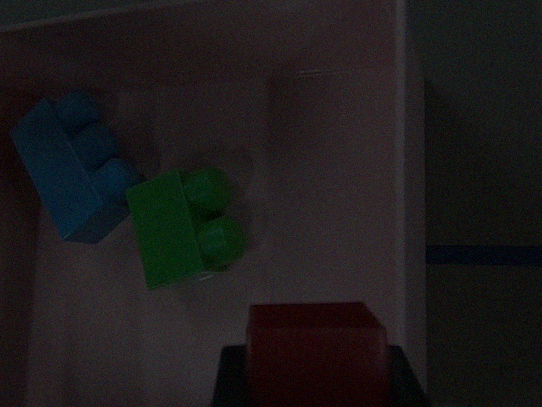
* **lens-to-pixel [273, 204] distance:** 359 millimetres
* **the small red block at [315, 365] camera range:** 136 millimetres
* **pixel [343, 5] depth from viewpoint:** 269 millimetres
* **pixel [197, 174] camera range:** 349 millimetres
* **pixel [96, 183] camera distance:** 375 millimetres
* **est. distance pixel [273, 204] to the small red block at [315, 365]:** 226 millimetres
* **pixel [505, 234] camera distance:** 308 millimetres
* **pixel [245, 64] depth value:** 348 millimetres
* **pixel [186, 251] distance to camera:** 340 millimetres
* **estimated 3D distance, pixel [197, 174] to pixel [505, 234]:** 173 millimetres
